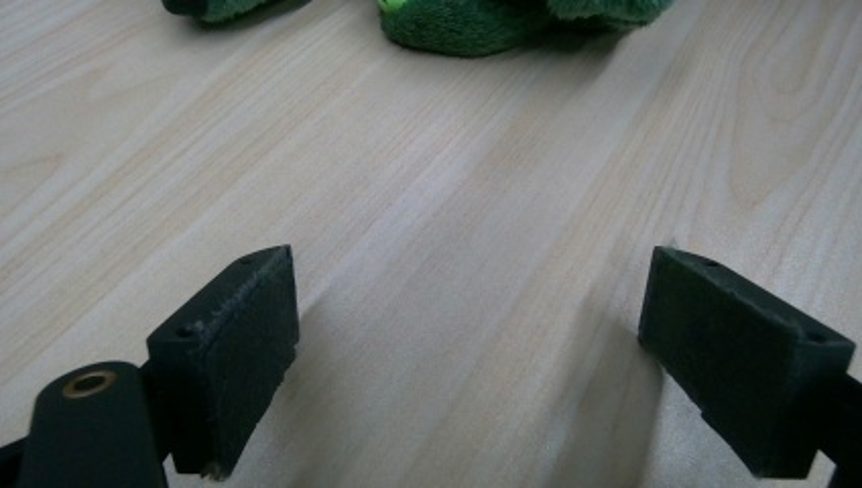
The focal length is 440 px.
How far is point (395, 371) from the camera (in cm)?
10.0
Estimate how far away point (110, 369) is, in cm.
6.1
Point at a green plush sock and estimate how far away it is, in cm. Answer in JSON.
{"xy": [456, 27], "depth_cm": 14.1}
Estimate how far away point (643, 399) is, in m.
0.097
